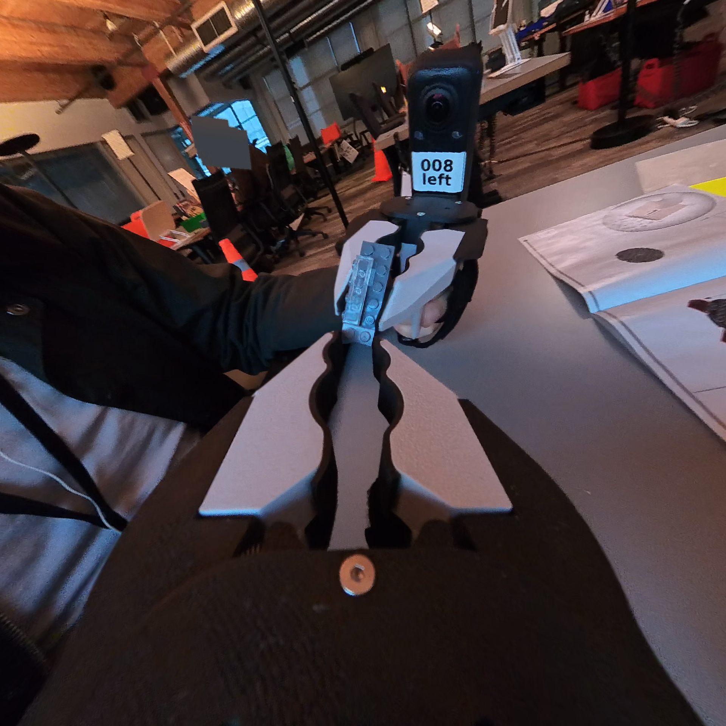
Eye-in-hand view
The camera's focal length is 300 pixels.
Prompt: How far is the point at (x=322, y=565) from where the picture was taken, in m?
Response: Roughly 0.051 m.

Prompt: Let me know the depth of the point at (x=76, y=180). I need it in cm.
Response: Roughly 451.1 cm.

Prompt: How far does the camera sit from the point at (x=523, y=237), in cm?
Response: Roughly 40.6 cm.

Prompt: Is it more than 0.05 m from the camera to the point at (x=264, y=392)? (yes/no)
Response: Yes.

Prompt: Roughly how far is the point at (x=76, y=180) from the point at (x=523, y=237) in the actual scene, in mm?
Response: Roughly 6569 mm.

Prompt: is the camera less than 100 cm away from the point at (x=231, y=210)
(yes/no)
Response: No.

